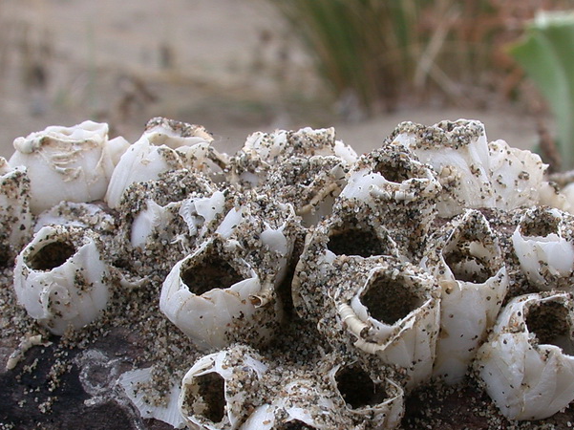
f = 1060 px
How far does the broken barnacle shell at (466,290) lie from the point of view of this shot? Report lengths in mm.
114 mm
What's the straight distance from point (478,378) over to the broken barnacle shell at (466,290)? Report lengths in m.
0.012 m
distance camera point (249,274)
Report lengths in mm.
116 mm
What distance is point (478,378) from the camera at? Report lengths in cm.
12.0 cm
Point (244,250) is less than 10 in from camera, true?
yep
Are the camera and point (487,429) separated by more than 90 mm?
yep
